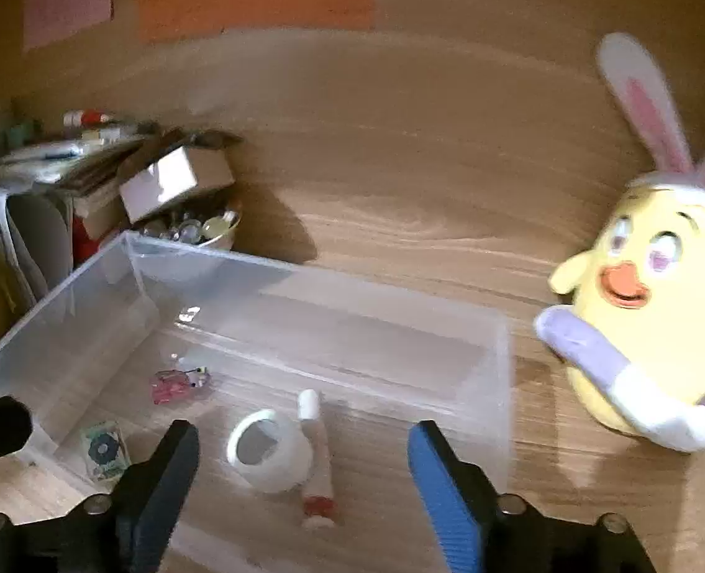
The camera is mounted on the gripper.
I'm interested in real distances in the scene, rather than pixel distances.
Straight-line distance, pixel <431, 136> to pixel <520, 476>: 9.8 in.
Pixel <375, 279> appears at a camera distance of 14.3 in.
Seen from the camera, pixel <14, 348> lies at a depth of 5.9 in.
